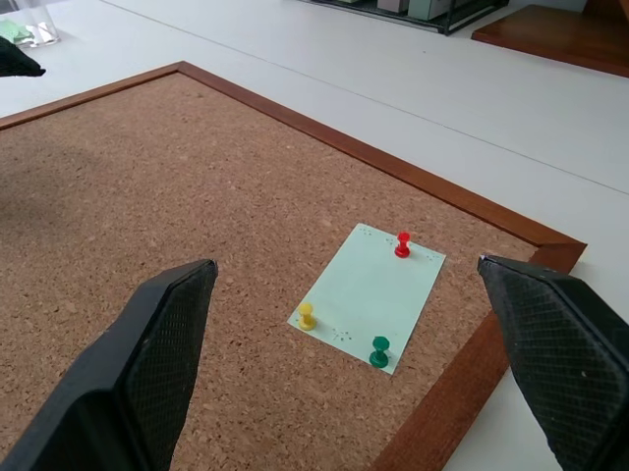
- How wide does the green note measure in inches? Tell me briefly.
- Maybe 2.0 in.
